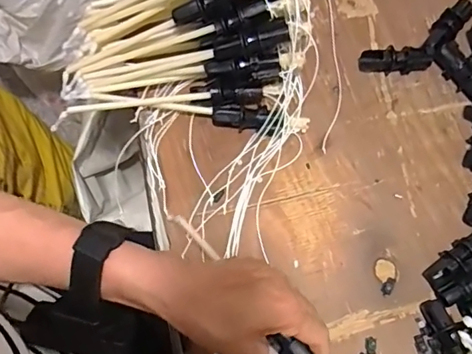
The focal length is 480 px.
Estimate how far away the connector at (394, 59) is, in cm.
46.8
